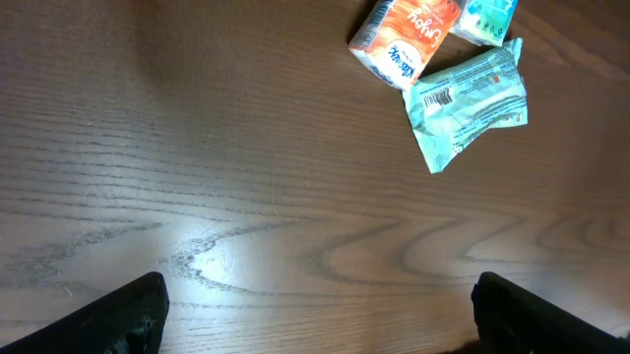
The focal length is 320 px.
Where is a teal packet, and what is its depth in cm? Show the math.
Pixel: (467, 99)
Edges: (413, 132), (524, 85)
Apparent size = sqrt((524 - 413)^2 + (132 - 85)^2) = 121 px
True size: about 10.3 cm
Distance from the camera = focal length * true size / apparent size = 320 * 10.3 / 121 = 27.2 cm
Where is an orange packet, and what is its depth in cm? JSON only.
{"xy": [397, 40], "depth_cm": 21.9}
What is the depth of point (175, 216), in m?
0.231
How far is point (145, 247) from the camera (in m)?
0.229
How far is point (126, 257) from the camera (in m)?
0.227
